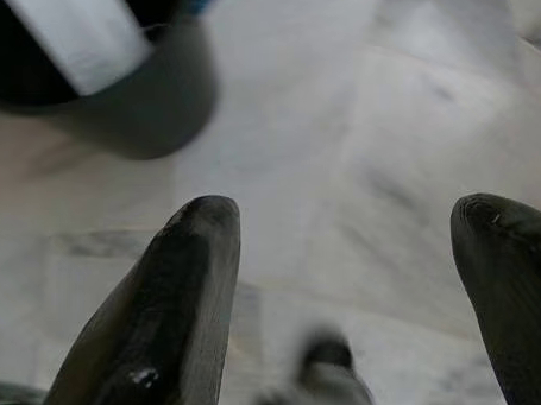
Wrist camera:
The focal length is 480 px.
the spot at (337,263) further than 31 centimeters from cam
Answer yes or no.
Yes.
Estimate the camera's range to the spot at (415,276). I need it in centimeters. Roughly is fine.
66
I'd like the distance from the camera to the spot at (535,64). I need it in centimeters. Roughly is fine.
72
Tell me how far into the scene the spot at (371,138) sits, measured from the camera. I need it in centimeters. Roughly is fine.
70
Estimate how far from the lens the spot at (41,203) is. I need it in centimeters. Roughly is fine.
78
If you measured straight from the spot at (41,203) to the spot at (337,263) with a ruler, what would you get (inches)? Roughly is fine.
19
